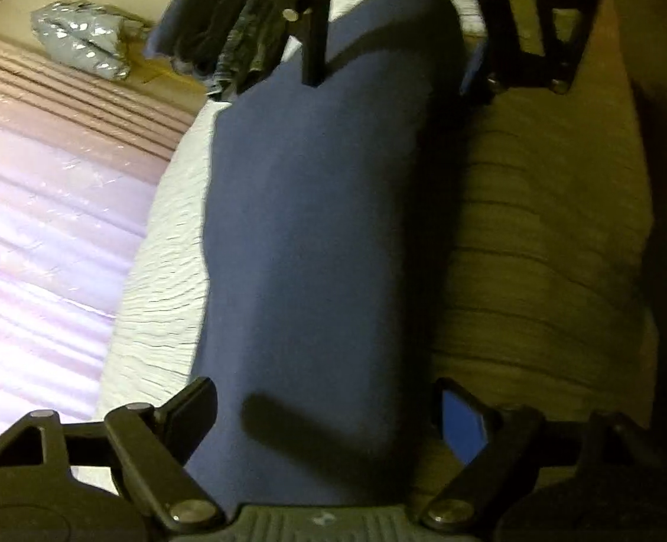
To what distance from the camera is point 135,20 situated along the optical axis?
223.3cm

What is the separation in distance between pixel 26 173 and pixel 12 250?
40.8 centimetres

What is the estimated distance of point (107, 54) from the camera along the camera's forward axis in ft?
6.997

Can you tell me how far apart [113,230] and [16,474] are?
2.296 m

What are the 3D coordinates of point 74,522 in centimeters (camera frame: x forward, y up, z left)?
(5.4, -3.8, 4.0)

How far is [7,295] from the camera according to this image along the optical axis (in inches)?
69.34

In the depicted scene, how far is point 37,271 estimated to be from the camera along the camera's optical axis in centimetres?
186.4

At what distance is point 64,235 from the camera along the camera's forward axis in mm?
1970

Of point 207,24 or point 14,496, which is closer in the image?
point 14,496

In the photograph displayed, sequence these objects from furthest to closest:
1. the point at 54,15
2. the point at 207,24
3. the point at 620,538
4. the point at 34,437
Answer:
the point at 54,15, the point at 207,24, the point at 34,437, the point at 620,538

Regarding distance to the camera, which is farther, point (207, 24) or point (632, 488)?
point (207, 24)

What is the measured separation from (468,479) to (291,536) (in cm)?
3.4

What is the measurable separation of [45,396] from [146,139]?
1424 mm

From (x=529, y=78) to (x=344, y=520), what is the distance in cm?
16.3

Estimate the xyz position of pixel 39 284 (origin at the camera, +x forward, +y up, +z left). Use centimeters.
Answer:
(185.5, -3.8, 139.4)

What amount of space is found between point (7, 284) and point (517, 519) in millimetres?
2326

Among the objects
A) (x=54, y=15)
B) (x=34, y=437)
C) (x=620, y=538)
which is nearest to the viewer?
(x=620, y=538)

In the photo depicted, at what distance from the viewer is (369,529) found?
0.060 meters

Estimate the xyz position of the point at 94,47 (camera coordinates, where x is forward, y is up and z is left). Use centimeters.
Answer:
(209.7, 128.1, 132.2)

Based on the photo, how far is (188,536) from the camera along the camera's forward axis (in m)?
0.058

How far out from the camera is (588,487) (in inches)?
2.44

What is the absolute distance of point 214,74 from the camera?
0.693 meters

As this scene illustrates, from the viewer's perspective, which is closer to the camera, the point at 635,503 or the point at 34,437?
the point at 635,503
